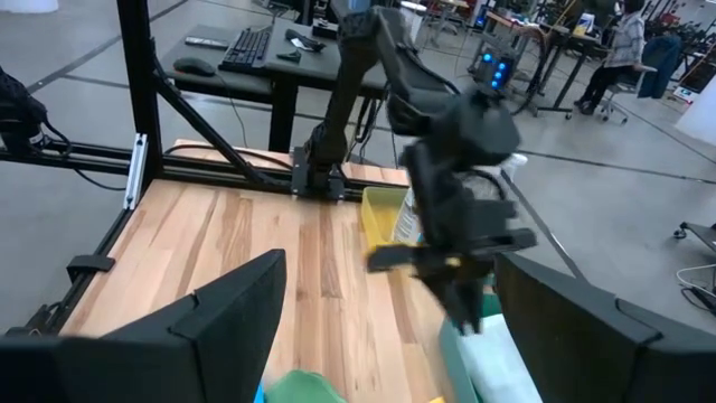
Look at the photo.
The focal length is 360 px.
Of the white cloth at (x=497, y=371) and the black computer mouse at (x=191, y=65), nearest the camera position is the white cloth.
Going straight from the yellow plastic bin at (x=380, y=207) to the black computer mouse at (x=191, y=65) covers 30 inches.
